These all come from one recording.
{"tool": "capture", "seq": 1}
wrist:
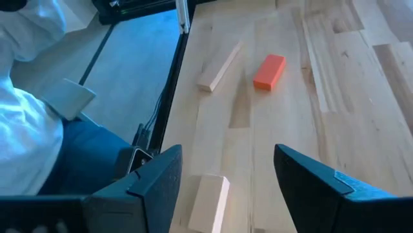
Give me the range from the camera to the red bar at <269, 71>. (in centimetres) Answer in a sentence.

In camera coordinates, the red bar at <269, 71> has a depth of 32.2cm.

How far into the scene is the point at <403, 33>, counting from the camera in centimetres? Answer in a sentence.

Seen from the camera, the point at <403, 33> lies at a depth of 31.0cm.

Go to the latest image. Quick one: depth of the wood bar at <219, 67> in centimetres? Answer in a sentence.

The wood bar at <219, 67> lies at roughly 36.4cm from the camera.

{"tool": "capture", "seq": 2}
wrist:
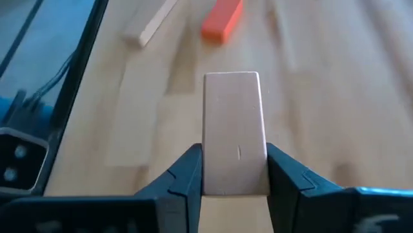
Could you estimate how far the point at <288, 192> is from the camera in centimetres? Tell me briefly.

The point at <288, 192> is at a depth of 7.0cm.

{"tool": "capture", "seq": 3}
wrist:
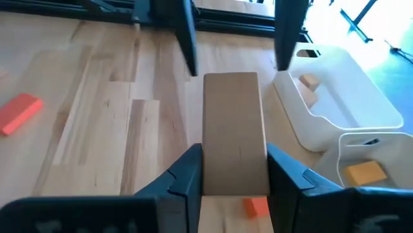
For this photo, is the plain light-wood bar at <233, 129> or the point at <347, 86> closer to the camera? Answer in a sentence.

Of the plain light-wood bar at <233, 129> and the point at <347, 86>, the one in front from the camera's view is the plain light-wood bar at <233, 129>.

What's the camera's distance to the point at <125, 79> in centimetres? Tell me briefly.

The point at <125, 79> lies at roughly 37.2cm from the camera.

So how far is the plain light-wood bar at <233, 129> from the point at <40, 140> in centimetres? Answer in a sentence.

Measured in 3D, the distance from the plain light-wood bar at <233, 129> to the point at <40, 140> is 30.4cm.

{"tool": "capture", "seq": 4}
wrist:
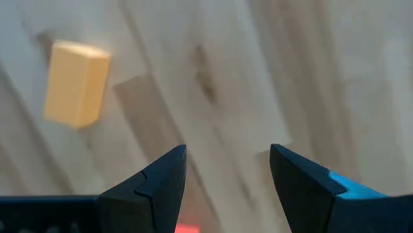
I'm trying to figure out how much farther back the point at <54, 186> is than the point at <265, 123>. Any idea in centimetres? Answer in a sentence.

In this image, the point at <54, 186> is behind the point at <265, 123> by roughly 3.4cm.

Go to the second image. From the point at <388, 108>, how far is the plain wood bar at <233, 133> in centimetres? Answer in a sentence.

In the real scene, the point at <388, 108> and the plain wood bar at <233, 133> are separated by 15.7cm, point to point.

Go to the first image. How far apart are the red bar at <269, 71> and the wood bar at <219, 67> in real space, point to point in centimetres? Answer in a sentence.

The straight-line distance between the red bar at <269, 71> and the wood bar at <219, 67> is 8.7cm.

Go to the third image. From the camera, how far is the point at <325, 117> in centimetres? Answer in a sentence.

Looking through the camera, the point at <325, 117> is about 29.4cm away.

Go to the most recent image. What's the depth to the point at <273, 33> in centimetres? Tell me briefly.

The point at <273, 33> lies at roughly 16.1cm from the camera.

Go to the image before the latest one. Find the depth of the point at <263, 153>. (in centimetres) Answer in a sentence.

From where the picture was taken, the point at <263, 153> is about 9.2cm away.

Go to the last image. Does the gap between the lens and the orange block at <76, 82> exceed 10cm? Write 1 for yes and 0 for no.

1

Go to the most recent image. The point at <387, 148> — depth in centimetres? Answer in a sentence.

The estimated depth of the point at <387, 148> from the camera is 17.3cm.

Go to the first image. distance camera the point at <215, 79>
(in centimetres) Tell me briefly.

The camera depth at the point at <215, 79> is 34.9cm.

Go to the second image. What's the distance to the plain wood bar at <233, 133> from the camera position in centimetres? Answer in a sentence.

As far as I can tell, the plain wood bar at <233, 133> is 9.6cm from the camera.

